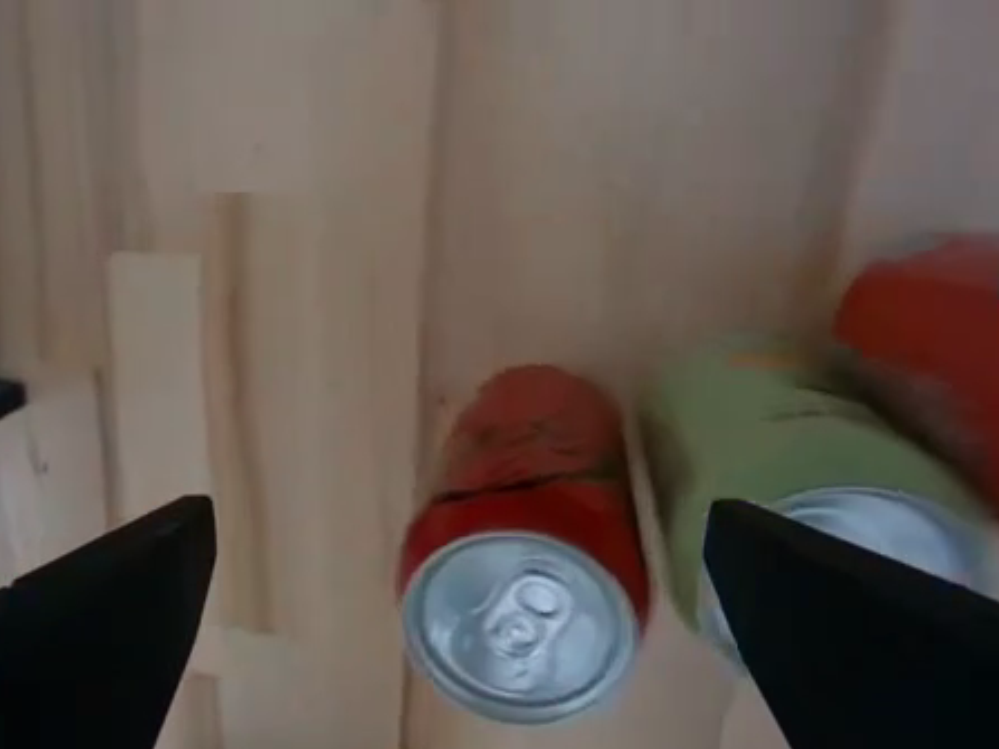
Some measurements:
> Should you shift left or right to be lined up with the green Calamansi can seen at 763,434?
Right
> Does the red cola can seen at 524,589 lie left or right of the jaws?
Right
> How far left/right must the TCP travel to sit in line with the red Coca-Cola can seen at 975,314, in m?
Right: 0.125 m
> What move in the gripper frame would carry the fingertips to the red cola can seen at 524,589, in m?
Right: 0.018 m; down: 0.040 m; forward: 0.046 m
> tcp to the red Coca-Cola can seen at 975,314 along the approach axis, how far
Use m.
About 0.070 m
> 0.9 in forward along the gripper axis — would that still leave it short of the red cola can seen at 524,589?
Yes
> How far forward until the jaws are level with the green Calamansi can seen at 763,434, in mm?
About 58 mm
